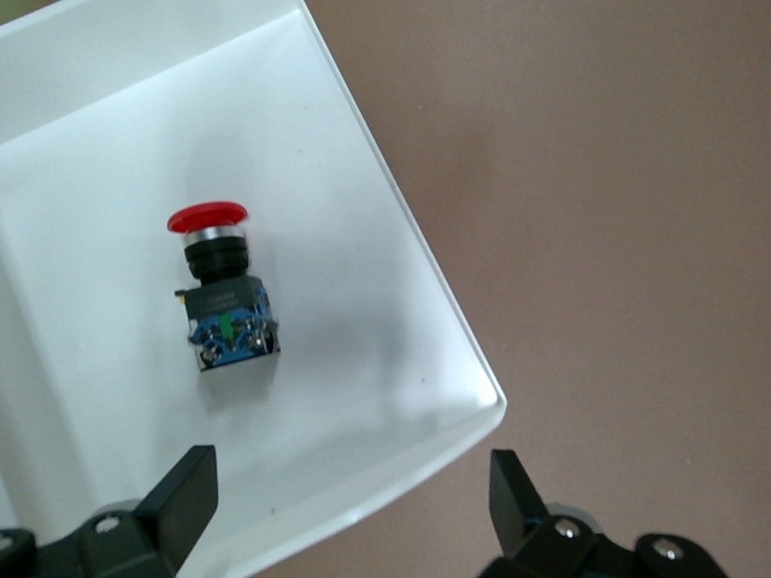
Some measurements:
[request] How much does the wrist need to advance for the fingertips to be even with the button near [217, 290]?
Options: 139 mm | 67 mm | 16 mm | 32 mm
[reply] 67 mm
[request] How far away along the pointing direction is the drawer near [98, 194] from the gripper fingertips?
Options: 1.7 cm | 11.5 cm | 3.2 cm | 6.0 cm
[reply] 11.5 cm
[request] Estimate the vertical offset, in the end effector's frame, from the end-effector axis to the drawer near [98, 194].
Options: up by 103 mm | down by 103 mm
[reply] up by 103 mm
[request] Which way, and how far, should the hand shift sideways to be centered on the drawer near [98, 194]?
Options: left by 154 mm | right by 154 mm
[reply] left by 154 mm
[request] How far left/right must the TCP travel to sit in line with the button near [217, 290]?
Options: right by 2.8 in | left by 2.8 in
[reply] left by 2.8 in
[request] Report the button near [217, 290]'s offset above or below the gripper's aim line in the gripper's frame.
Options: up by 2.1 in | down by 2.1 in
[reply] up by 2.1 in
